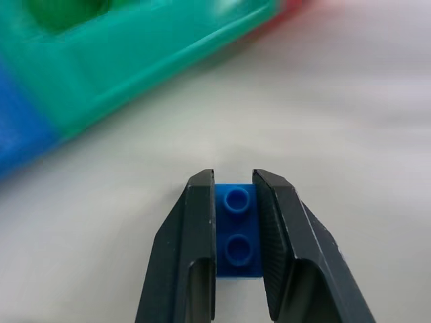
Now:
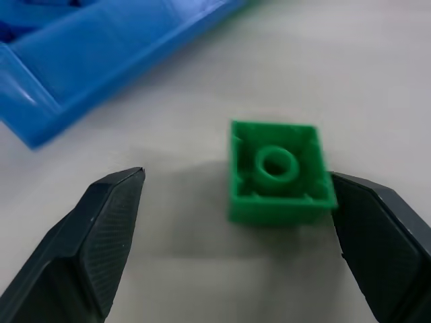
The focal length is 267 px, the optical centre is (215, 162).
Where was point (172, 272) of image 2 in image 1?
out of view
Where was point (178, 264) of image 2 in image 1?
out of view
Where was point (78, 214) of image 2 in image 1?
on the gripper
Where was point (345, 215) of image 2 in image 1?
on the gripper
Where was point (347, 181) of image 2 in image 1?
on the gripper
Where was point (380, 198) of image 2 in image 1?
on the gripper
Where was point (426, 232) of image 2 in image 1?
on the gripper
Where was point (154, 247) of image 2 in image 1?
out of view
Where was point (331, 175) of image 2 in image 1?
on the gripper
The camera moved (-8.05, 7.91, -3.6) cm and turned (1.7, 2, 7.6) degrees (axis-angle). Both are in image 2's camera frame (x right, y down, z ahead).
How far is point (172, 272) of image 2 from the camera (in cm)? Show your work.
In image 1: out of view, so can't triangulate
Estimated depth ≈ 8.9 cm
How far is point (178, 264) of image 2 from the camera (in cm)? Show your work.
In image 1: out of view, so can't triangulate
Estimated depth ≈ 9.1 cm
